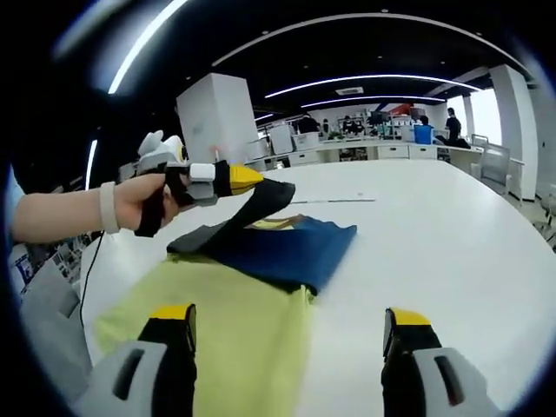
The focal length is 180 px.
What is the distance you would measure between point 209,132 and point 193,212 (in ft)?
8.349

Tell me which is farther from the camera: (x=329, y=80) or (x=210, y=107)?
(x=329, y=80)

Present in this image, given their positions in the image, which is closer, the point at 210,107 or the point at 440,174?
the point at 440,174

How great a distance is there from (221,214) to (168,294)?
0.335 meters

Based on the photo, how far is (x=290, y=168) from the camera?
103.6 cm

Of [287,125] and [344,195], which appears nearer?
[344,195]

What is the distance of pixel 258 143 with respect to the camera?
2.499 m

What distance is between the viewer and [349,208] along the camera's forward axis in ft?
1.264

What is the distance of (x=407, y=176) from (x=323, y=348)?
0.598 metres

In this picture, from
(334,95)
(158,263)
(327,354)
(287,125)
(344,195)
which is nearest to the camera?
(327,354)

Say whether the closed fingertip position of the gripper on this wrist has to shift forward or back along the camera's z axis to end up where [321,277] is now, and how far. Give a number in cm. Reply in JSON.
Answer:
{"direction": "forward", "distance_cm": 6.7}

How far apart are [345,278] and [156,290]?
0.968 ft

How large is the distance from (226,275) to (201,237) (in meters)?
0.177

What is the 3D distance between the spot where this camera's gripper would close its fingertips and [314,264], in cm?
9.2

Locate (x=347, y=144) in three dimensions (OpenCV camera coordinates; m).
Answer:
(0.893, -1.158, 2.450)

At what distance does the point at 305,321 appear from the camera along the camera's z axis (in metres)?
0.154

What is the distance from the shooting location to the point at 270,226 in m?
0.369

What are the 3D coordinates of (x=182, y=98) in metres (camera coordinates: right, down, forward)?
(-1.986, -2.322, 2.409)

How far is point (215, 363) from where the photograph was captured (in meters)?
0.123

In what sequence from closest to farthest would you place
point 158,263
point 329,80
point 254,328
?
1. point 254,328
2. point 158,263
3. point 329,80

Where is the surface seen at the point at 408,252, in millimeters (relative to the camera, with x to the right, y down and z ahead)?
(166, 41, 210)

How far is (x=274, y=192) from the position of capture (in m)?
0.238

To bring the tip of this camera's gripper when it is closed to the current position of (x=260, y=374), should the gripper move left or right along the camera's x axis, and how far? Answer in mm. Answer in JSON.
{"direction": "left", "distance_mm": 34}

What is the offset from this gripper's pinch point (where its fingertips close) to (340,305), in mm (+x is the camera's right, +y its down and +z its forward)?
(42, 30, 42)

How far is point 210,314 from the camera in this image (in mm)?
184

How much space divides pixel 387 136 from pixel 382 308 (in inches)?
240.01

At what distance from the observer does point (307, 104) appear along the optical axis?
550.1cm
